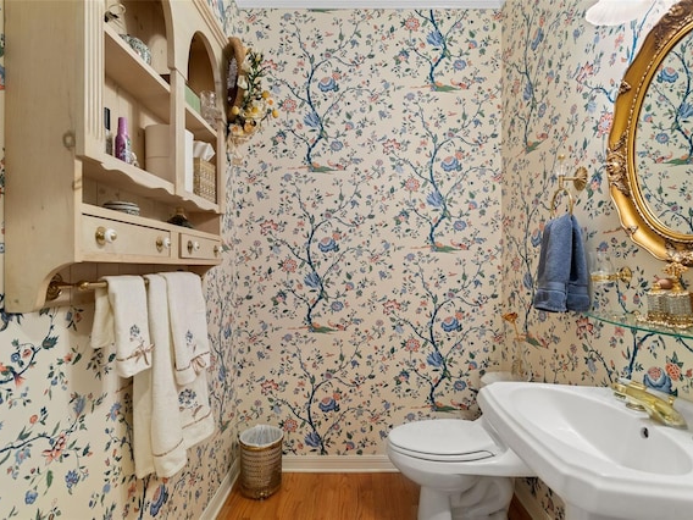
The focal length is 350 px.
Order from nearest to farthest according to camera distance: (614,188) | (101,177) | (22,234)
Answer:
(22,234) < (101,177) < (614,188)

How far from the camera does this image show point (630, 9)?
0.98 meters

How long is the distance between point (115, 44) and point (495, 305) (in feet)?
6.36

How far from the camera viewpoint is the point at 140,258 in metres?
0.89

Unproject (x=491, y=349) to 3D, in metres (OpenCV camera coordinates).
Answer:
(0.83, 0.51, 1.93)

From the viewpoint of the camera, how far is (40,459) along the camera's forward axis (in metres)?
0.77

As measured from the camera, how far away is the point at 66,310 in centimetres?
85

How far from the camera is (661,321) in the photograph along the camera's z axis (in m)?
0.85

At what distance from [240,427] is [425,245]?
57.9 inches

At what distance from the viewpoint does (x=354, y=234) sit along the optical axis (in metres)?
1.98

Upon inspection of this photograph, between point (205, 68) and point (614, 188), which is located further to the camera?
point (205, 68)

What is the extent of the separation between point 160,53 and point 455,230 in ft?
5.13

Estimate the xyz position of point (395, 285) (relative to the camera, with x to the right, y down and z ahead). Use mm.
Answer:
(287, 144, 1968)

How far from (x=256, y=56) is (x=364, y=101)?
2.11ft

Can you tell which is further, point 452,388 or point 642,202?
point 452,388

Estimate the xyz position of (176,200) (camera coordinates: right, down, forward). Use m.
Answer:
(-0.56, -0.19, 1.17)

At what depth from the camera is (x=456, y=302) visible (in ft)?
6.40

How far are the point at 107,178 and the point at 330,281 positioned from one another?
1.24 meters

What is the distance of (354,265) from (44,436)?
1.43 meters

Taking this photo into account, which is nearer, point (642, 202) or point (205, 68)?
point (642, 202)

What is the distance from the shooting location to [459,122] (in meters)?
1.97

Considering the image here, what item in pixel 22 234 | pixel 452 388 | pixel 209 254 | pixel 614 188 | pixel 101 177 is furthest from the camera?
pixel 452 388

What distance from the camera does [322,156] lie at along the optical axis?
1.99 metres
